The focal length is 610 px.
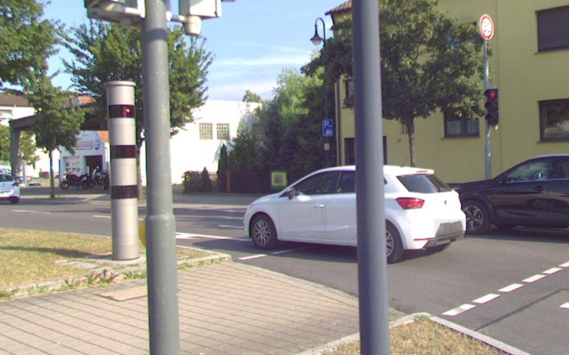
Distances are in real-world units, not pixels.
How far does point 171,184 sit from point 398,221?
568 centimetres

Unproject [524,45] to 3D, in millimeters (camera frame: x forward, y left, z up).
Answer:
(18751, -7514, 4014)

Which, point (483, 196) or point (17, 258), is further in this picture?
point (17, 258)

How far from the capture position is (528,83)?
61.4ft

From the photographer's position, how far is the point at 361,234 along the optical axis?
930 cm

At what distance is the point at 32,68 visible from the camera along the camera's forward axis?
1348cm

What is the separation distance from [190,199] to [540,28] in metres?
17.0

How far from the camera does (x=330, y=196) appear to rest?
31.8 ft

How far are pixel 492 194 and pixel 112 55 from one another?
61.6 feet

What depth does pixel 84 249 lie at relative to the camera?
10539 millimetres

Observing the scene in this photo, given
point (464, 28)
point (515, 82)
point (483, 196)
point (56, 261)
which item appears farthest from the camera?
point (515, 82)

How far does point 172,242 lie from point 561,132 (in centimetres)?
1626

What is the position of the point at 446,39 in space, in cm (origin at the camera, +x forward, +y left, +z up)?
(1596, -430, 356)

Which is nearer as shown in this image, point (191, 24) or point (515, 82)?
point (191, 24)

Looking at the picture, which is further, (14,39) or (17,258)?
(14,39)

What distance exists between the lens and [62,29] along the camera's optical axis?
13964 millimetres

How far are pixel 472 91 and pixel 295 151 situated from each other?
12143 millimetres

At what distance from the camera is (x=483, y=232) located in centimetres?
858

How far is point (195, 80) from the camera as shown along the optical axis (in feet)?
86.5

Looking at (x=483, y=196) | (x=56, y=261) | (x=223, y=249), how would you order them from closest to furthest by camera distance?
(x=483, y=196) < (x=56, y=261) < (x=223, y=249)

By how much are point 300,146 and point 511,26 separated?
10.3 meters

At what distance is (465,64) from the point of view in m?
15.5

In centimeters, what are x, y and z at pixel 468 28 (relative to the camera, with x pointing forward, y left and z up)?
(1554, -477, 375)
